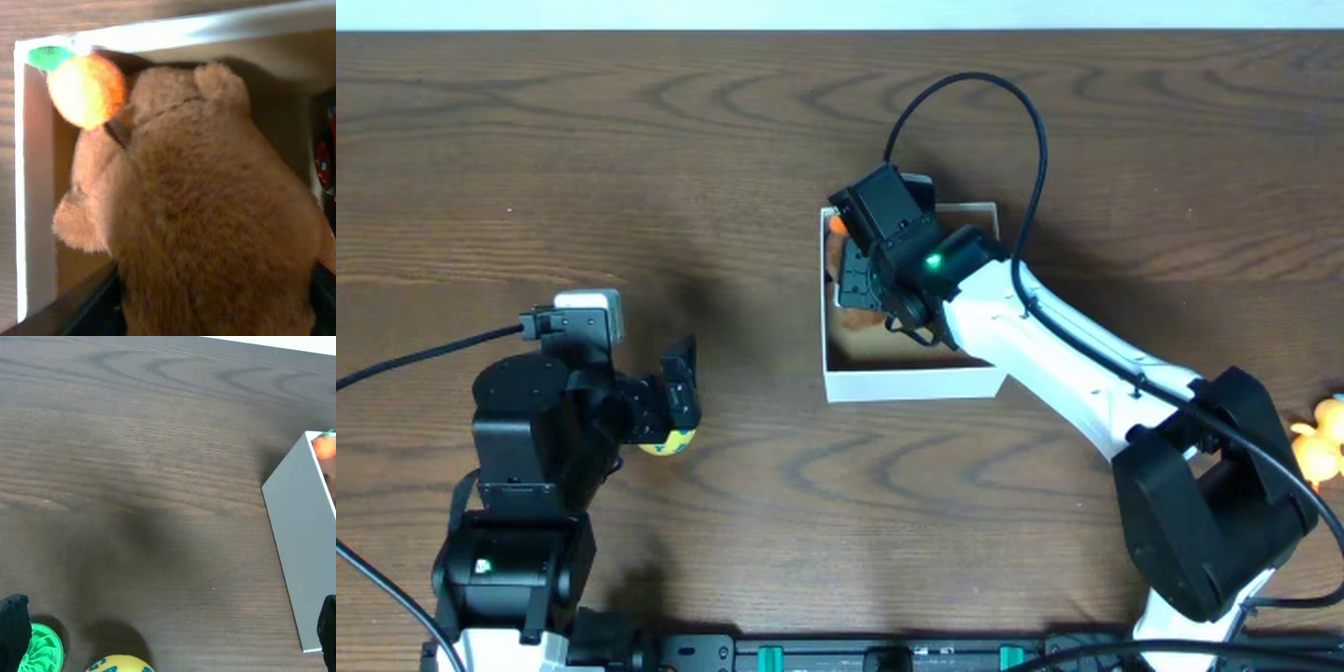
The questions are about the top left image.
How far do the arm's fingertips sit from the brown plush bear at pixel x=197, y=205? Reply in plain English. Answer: Distance from the fingertips to the brown plush bear at pixel x=197, y=205: 2.9 centimeters.
